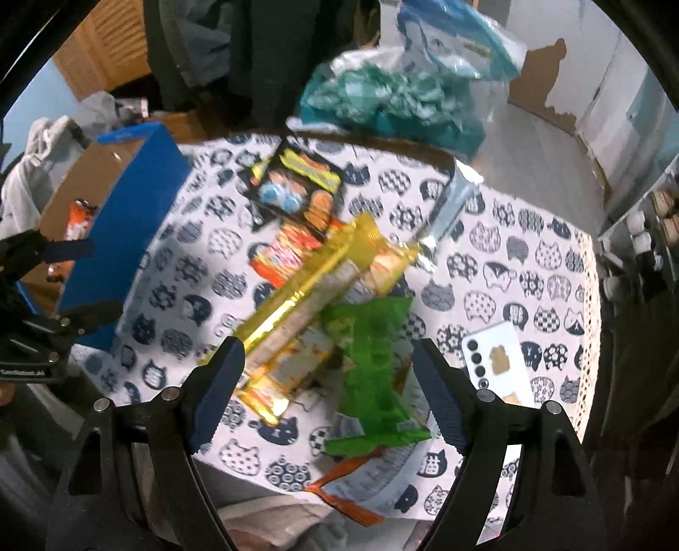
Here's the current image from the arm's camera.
### Straight-line distance, the white phone seen at 496,360 to the green packet seen at 373,372?
16.3 centimeters

### Give an estimate of the distance between pixel 513,165 and pixel 216,201.
107.4 centimeters

### Of the white phone seen at 496,360 and the green packet seen at 373,372, which lies nearer to the camera?
the green packet

### Of pixel 216,201 and the long yellow packet seen at 305,297, is the latter farther from the camera?
no

### how far away is the long yellow packet seen at 305,297 from pixel 241,422
14.1 centimeters

### Depth check: is pixel 241,422 in front of pixel 254,476 from the camera's point of view?
no

### Pixel 146,338 or pixel 513,165, which one's closer?
pixel 146,338

